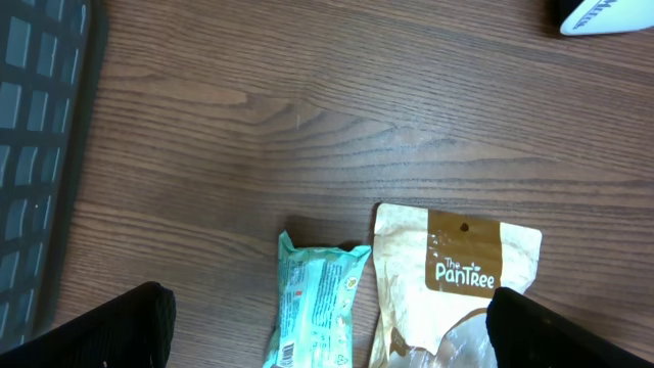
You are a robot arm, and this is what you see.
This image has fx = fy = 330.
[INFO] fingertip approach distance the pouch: 13.7 cm
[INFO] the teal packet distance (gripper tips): 18.9 cm
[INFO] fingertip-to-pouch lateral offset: right 10.0 cm
